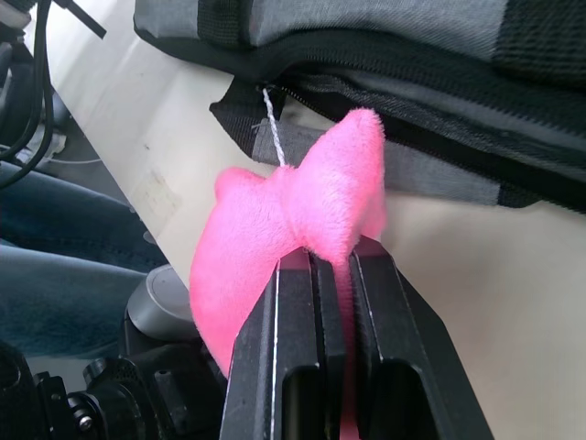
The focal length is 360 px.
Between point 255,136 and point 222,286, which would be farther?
point 255,136

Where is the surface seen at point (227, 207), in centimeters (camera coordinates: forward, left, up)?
(12.9, 2.4, 0.4)

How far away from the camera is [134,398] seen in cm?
25.3

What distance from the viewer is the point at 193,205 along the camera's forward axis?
0.738 feet

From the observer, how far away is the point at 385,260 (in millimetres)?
71

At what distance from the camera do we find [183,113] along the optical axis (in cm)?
25.1

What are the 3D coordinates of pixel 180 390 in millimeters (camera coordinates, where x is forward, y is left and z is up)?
(279, 89, -135)

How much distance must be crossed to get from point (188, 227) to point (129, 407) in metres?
0.135

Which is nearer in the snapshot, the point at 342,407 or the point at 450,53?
the point at 342,407

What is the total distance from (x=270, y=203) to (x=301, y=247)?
0.036m

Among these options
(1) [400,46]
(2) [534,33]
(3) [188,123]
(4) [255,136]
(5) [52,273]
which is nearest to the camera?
(2) [534,33]

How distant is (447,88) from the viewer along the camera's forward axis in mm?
105

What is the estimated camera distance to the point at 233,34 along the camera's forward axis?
0.553ft

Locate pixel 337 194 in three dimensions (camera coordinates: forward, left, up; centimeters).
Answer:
(8.1, -1.0, 0.5)

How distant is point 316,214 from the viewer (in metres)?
0.083

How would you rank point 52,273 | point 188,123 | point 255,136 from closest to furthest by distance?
point 255,136
point 188,123
point 52,273

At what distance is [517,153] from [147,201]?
0.217 m

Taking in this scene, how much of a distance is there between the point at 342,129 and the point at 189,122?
0.177m

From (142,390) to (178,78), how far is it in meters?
0.232

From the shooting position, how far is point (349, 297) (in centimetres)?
7.2

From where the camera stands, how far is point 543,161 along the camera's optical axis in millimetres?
107

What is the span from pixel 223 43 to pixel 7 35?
0.176 metres

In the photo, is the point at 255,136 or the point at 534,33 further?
the point at 255,136
